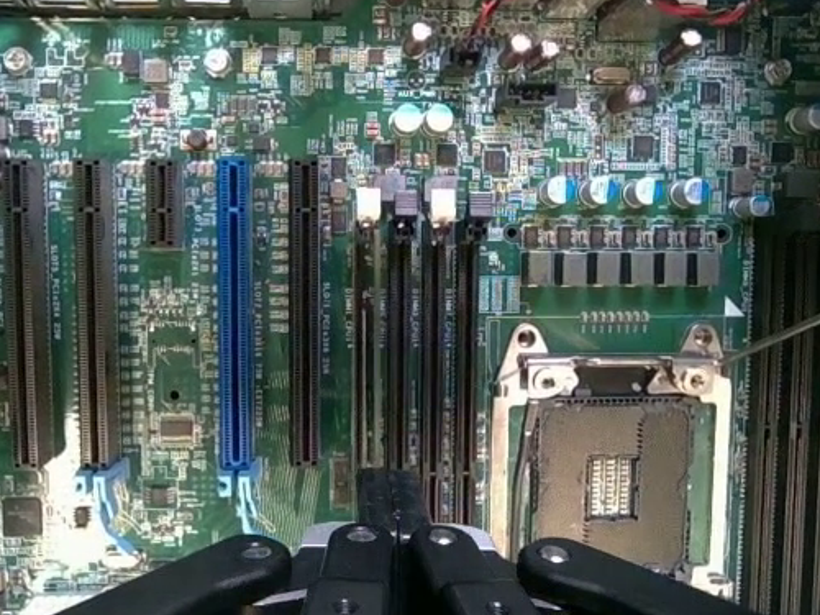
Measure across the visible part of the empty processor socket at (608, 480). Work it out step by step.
Real size ≈ 5.1 cm
Endpoints: (532, 476), (686, 486)
Size in the image = √((686 − 532)² + (486 − 476)²) = 154 px
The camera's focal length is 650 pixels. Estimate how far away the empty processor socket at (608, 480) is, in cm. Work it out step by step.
Distance = focal length × real size ÷ size in the image = 650 × 5.1 ÷ 154 = 21.5 cm
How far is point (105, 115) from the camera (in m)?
0.193
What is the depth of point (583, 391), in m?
0.201
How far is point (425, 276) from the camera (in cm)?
19.6
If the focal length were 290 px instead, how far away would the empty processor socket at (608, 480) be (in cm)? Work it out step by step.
Distance = focal length × real size ÷ size in the image = 290 × 5.1 ÷ 154 = 9.6 cm
